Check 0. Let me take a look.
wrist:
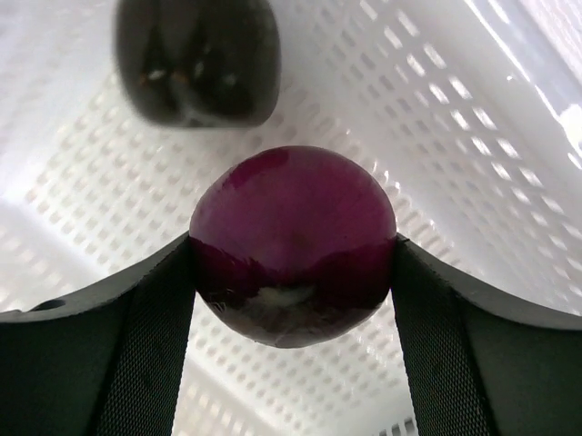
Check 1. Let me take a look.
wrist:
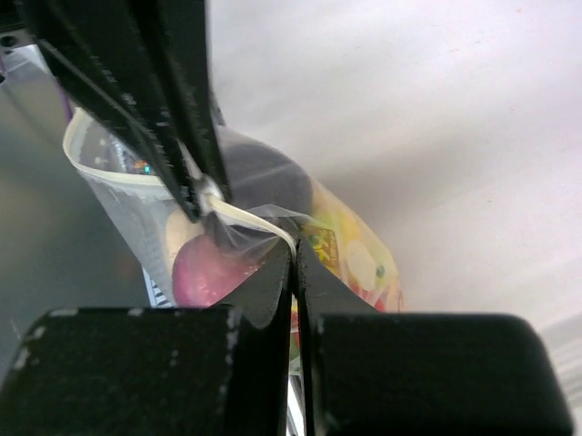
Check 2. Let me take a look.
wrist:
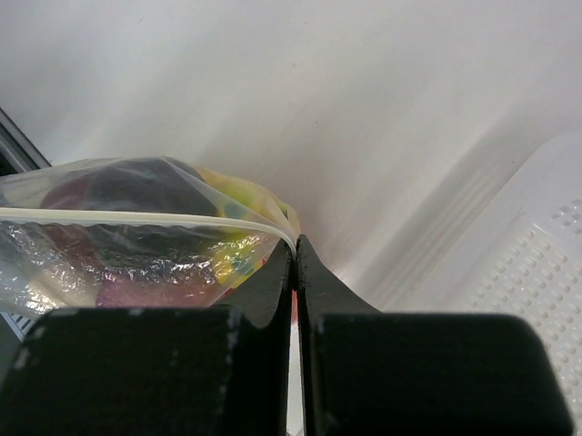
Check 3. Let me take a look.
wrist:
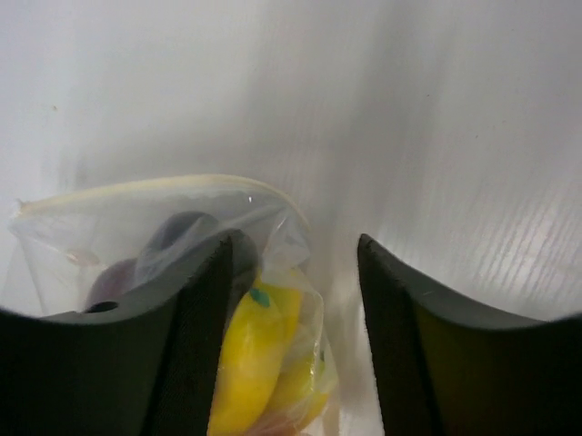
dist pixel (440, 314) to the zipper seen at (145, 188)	25 cm.
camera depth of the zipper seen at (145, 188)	27 cm.
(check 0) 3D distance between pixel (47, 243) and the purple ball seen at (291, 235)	20 cm.
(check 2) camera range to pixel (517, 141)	32 cm.
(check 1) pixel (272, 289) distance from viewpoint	10 cm.
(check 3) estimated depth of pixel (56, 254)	32 cm.
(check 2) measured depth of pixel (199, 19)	41 cm.
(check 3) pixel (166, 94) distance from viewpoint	26 cm.
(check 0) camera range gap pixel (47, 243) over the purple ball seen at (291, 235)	11 cm.
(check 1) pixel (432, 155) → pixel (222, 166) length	33 cm.
